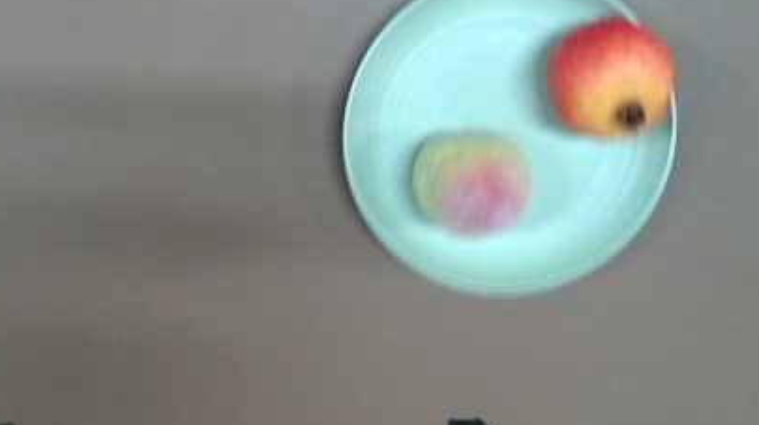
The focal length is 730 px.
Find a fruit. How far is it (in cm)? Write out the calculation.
Position in the image: (611, 64)
Opposite edges: (610, 15), (610, 135)
Apparent size = 135 - 15 = 120 px
True size ≈ 7.5 cm
Distance from the camera = focal length * true size / apparent size = 730 * 7.5 / 120 = 45.6 cm
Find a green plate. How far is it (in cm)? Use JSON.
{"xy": [454, 64], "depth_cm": 50.9}
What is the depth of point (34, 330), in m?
0.581
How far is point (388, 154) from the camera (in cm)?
52.2
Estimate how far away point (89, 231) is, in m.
0.561
